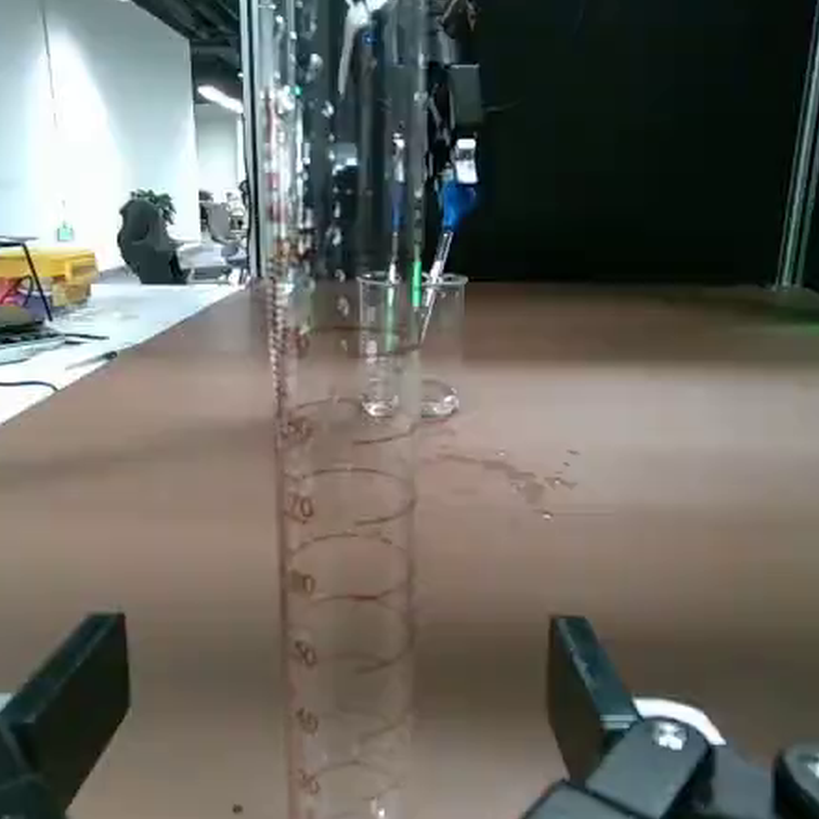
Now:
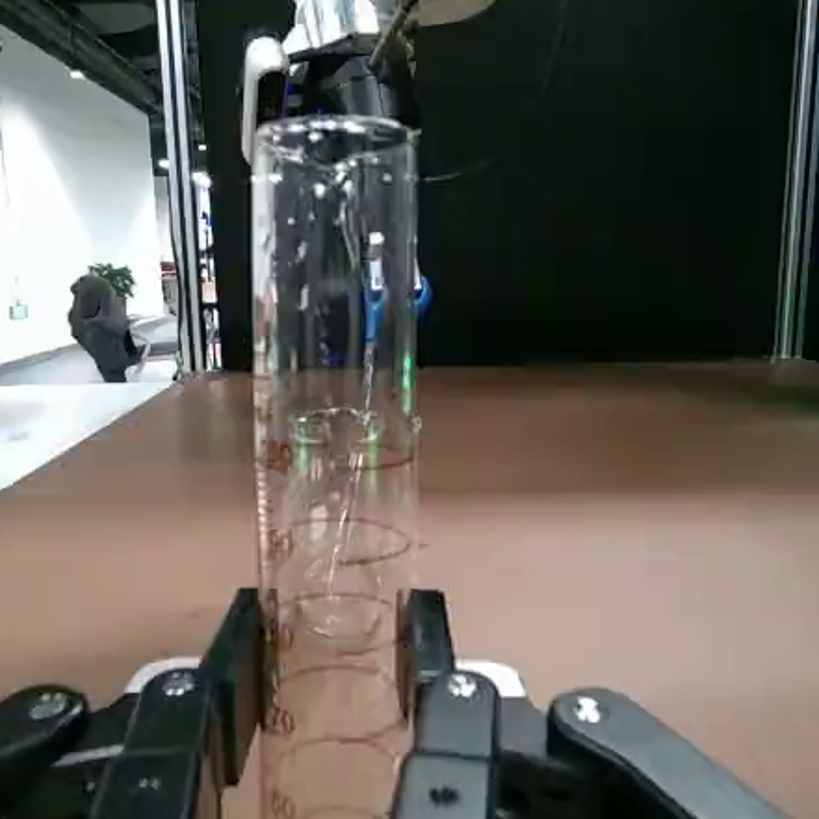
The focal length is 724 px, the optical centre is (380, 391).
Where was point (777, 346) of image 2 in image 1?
[779, 275]
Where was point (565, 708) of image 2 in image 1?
on the gripper
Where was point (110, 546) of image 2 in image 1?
[234, 376]
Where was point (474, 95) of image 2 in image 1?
[517, 36]
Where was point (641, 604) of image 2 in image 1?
[615, 413]
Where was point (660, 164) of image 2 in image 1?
[683, 104]
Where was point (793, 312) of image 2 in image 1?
[796, 245]
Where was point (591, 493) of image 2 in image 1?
[592, 360]
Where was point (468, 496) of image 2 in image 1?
[497, 359]
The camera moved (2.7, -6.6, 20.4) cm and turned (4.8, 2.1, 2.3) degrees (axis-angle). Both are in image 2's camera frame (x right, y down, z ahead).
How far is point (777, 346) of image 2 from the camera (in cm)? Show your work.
In image 1: (779, 275)
Lens distortion: small
Corrected for the turn = (779, 275) rotated by (-4.8, -2.1, -2.3) degrees = (738, 323)
Shift in x = 738 - 777 = -39 px
Pixels from centre = 738 - 380 = 358 px
Depth = (focal length * move right - pixels from centre * move ahead) / shift = (724 * 2.7 - 358 * 20.4) / (-39) = (1954.8 - 7303.2) / (-39) = -5348.4 / (-39) = 137.1 cm
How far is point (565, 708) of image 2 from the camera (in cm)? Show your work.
In image 1: it moves with the camera, so can't triangulate
Depth by eye: about 10.4 cm
